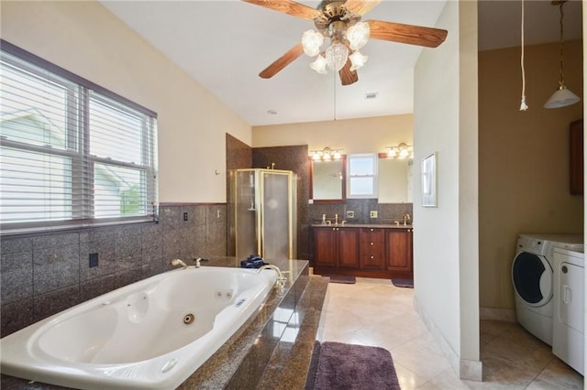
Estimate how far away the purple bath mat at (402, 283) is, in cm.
365.5
